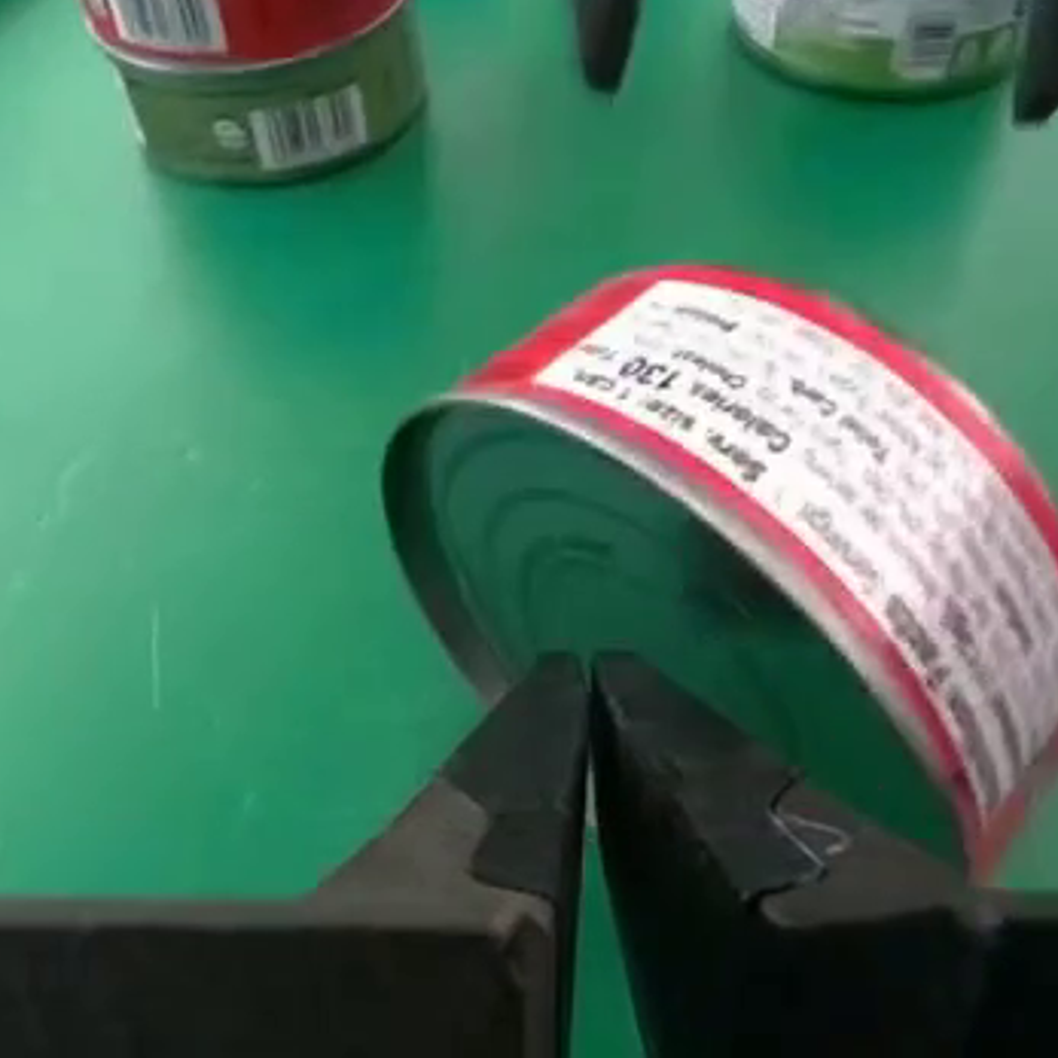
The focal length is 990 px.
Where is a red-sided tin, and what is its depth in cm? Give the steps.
Position in the image: (178, 10)
Opposite edges: (86, 13), (391, 13)
Apparent size = 391 - 86 = 305 px
True size ≈ 7.2 cm
Depth = focal length * true size / apparent size = 990 * 7.2 / 305 = 23.4 cm
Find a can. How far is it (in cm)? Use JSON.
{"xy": [714, 492], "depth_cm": 8.2}
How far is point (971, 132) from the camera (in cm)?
25.3
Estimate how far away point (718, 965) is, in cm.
6.3
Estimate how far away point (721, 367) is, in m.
0.091
